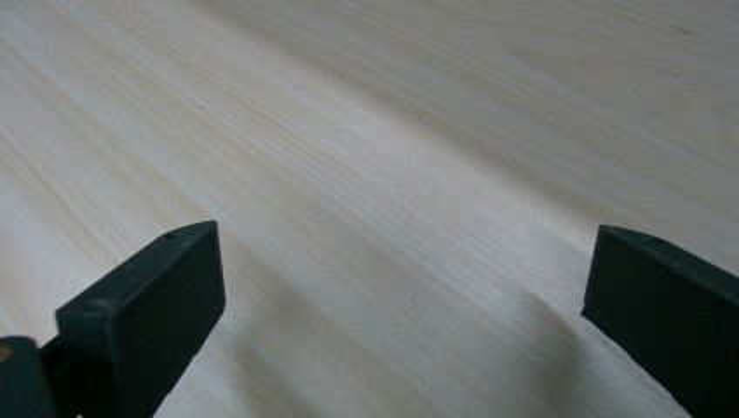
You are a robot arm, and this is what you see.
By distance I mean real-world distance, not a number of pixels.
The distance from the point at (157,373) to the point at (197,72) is 13.6cm.
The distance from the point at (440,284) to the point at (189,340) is 6.7cm.
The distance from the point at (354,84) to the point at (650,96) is 11.7cm.
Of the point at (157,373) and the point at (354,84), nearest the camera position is the point at (157,373).
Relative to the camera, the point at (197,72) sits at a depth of 16.2cm.
